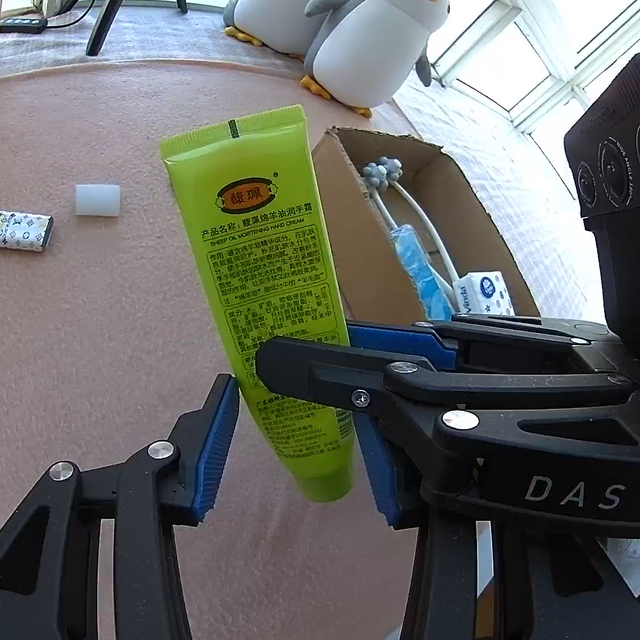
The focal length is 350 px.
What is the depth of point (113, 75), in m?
0.239
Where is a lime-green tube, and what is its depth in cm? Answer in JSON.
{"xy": [242, 177], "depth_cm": 9.4}
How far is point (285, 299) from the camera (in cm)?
10.8
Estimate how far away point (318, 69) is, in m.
0.344
